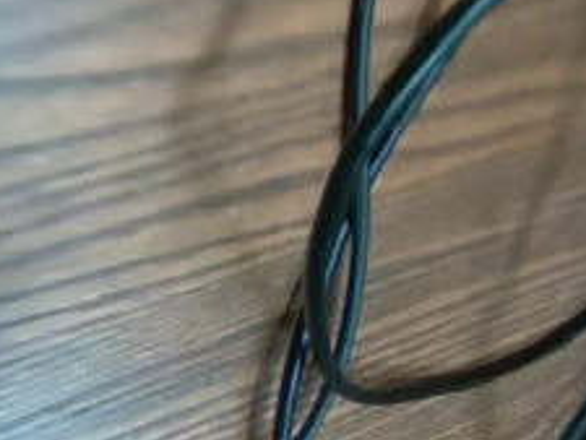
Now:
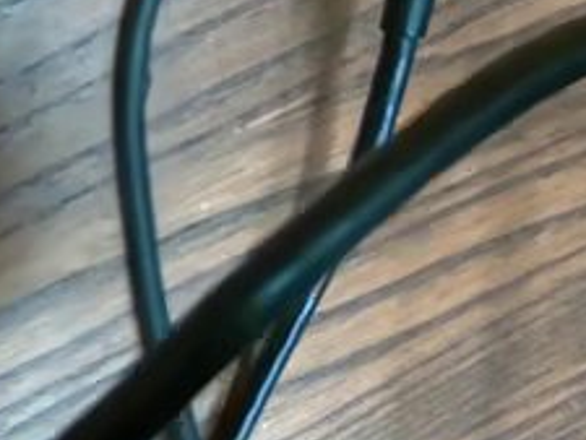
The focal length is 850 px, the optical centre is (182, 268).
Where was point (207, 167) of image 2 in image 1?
out of view
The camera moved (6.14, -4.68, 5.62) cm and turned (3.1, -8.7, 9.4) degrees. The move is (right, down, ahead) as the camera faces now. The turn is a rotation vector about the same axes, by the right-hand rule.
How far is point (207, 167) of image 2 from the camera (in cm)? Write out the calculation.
In image 1: out of view, so can't triangulate
Estimated depth ≈ 13.0 cm
